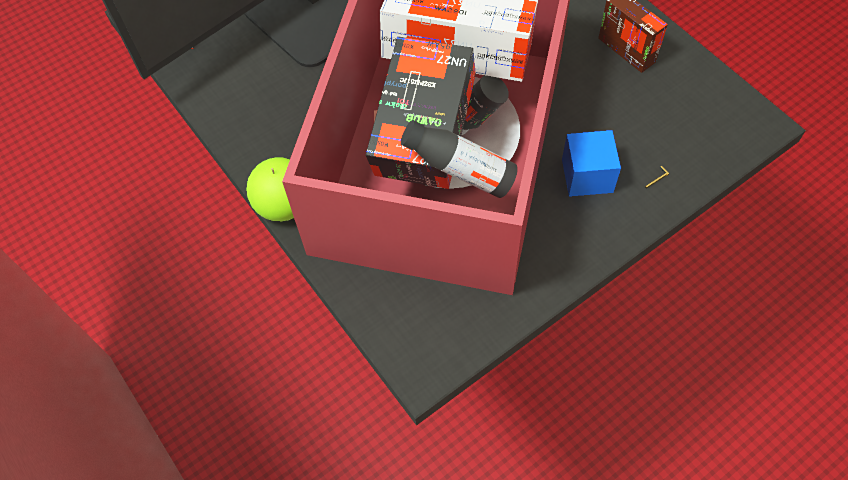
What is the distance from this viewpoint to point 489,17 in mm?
1012

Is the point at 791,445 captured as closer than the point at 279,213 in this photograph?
No

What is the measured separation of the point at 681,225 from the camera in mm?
1073

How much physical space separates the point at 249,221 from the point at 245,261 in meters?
0.114

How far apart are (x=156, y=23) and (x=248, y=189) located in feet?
0.773

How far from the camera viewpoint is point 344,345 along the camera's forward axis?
1.971 m

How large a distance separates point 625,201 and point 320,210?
39.5 cm

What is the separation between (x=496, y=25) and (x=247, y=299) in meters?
1.219

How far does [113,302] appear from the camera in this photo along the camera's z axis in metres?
2.045

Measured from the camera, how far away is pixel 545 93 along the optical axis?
950mm

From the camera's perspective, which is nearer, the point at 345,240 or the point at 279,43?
the point at 345,240

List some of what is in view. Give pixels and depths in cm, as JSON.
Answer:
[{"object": "bottle", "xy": [484, 101], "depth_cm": 104.8}]

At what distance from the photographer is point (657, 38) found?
1124 millimetres

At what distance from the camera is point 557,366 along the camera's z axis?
6.329 feet

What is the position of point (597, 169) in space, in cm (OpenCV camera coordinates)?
(21.2, -8.6, 103.3)

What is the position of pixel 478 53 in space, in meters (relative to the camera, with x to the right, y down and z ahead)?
(0.066, -0.227, 1.032)

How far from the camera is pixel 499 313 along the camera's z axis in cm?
100.8

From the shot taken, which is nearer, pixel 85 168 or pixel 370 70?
pixel 370 70
